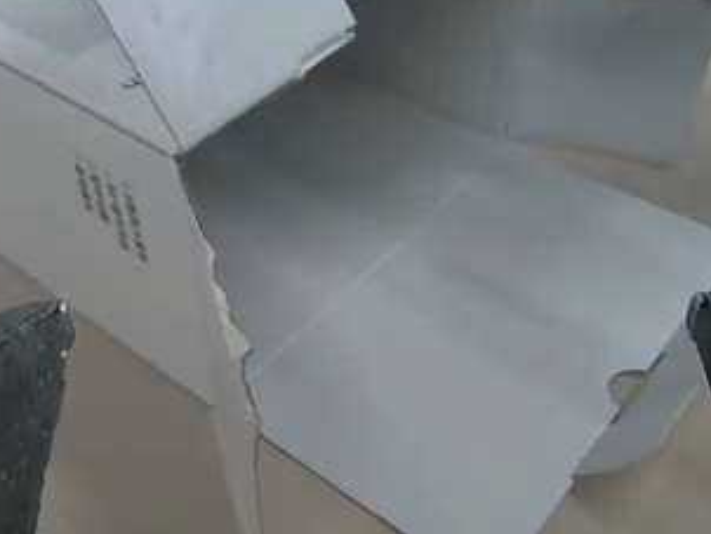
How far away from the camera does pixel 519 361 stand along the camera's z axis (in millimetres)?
250

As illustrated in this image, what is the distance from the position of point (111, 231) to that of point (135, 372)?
44 mm

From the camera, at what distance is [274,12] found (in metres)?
0.196

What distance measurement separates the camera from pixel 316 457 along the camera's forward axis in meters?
0.226

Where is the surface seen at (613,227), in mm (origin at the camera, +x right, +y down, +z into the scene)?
(80, -12, 289)

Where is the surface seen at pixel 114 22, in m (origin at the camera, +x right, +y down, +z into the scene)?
(-0.045, -0.046, 0.174)

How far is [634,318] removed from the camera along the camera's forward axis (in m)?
0.261

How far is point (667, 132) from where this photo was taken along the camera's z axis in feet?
1.003

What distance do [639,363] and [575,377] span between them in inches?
0.73

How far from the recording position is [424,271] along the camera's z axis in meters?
0.275

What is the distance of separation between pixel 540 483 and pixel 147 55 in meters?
0.133

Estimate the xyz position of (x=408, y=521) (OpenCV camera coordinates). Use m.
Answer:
(0.012, 0.059, 0.214)

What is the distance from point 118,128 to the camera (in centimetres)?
19.5

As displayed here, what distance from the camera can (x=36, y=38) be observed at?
217mm

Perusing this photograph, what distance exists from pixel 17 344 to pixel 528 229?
0.730 ft

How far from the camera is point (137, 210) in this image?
0.685 feet
